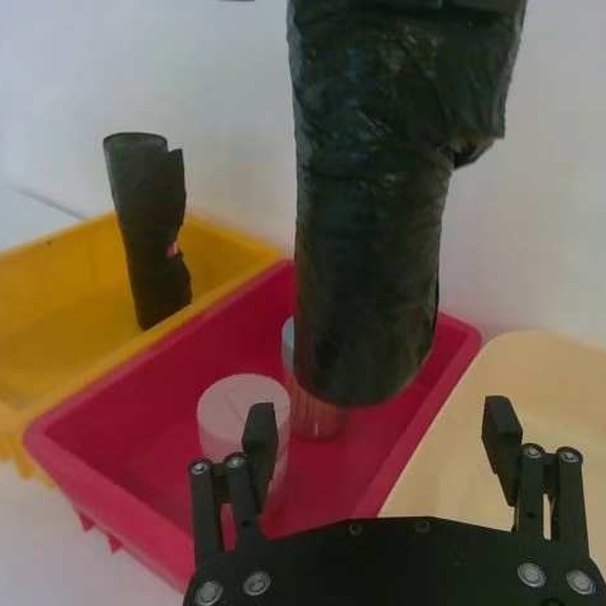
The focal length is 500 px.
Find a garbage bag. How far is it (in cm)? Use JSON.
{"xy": [147, 173], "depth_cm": 34.9}
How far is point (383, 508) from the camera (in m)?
0.23
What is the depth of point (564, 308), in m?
0.35
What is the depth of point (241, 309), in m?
0.38
